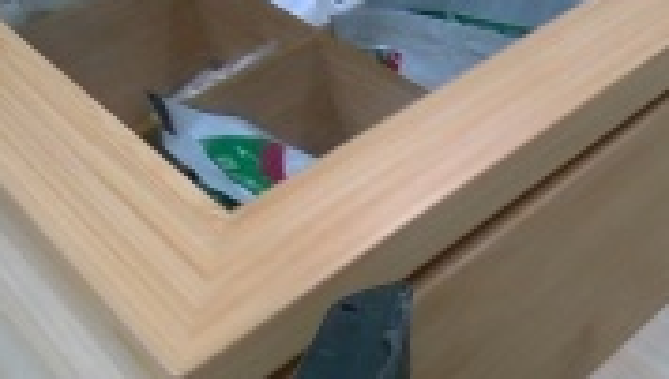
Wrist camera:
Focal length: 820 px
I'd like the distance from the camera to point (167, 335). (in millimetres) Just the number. 122
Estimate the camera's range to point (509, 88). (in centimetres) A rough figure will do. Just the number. 15
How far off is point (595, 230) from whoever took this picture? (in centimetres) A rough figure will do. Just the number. 17
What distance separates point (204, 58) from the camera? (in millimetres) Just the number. 271
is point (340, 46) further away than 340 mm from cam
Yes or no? no
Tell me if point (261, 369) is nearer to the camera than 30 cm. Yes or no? yes
